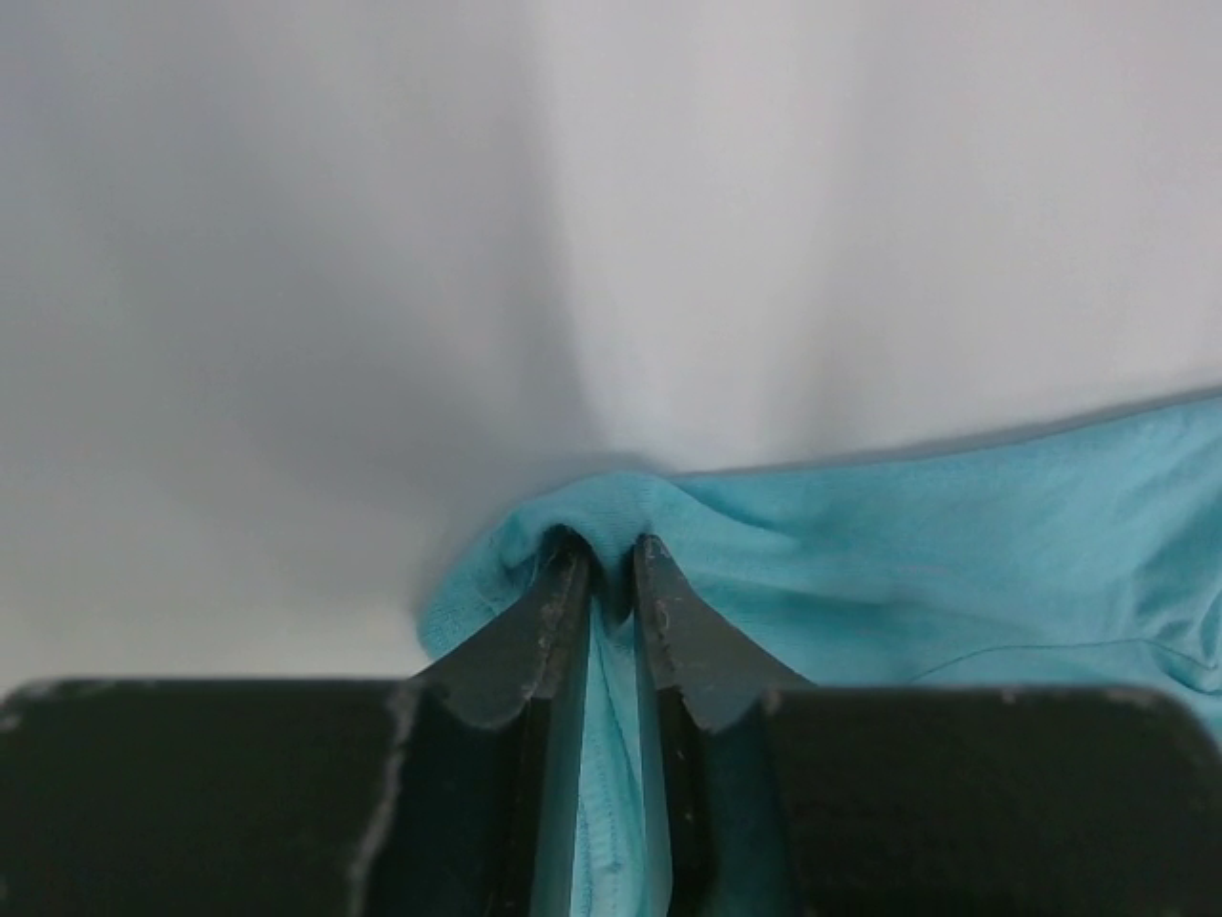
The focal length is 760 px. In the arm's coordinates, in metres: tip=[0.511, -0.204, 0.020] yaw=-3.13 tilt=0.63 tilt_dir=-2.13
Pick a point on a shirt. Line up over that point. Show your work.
Shirt: at (955, 554)
Where the gripper would land: (600, 535)
Error right in the picture ≈ 0.095 m
Error up in the picture ≈ -0.024 m
Picture right, in the arm's axes = (cos(yaw), sin(yaw)) = (cos(-3.13), sin(-3.13)) = (-1.000, -0.012)
Picture up, in the arm's axes = (-sin(yaw), cos(yaw)) = (0.012, -1.000)
Move = error right * picture right + error up * picture up = 0.095 * (-1.000, -0.012) + (-0.024) * (0.012, -1.000) = (-0.095, 0.023) m
Goal = tip + move = (0.511, -0.204) + (-0.095, 0.023) = (0.416, -0.181) m
Length of the move = sqrt((-0.095)^2 + 0.023^2) = 0.098 m
Lined up to begin with (within 0.02 m)? 0.098 >= 0.02, so no
